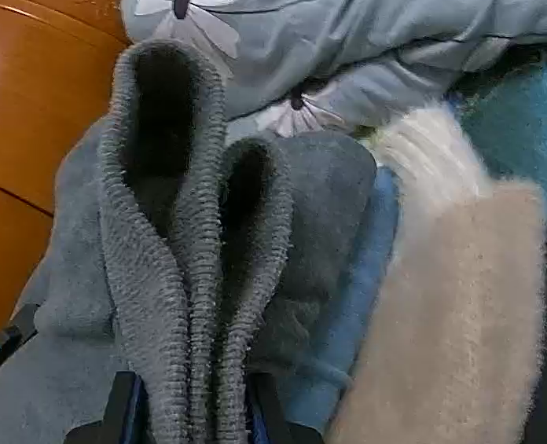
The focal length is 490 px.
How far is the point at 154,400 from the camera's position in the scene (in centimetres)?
9.3

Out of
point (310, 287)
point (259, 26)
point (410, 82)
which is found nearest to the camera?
point (310, 287)

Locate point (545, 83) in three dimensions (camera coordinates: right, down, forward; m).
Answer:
(0.208, -0.106, 0.313)

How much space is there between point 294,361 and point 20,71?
0.669 metres

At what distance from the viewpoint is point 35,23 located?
0.640 meters

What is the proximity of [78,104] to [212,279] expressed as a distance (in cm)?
64.0

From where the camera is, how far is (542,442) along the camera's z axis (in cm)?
15.8

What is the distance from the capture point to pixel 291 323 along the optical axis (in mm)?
141

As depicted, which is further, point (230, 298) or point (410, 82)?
point (410, 82)

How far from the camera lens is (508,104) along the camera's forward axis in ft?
1.112

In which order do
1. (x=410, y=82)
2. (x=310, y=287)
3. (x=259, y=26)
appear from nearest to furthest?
1. (x=310, y=287)
2. (x=410, y=82)
3. (x=259, y=26)

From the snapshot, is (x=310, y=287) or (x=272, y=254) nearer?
(x=272, y=254)

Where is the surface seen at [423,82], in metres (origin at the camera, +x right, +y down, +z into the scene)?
(0.132, -0.120, 0.393)

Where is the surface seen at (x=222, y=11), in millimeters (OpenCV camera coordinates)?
(-48, -233, 496)

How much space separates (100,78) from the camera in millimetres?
673

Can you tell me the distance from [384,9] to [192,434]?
0.381m

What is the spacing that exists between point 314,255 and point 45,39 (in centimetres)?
67.2

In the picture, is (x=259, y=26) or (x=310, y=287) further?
(x=259, y=26)

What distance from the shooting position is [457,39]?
1.100 ft

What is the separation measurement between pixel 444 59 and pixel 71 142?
517mm

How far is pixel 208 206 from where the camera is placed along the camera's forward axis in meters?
0.114

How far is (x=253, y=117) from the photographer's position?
572 mm

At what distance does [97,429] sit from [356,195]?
0.372ft
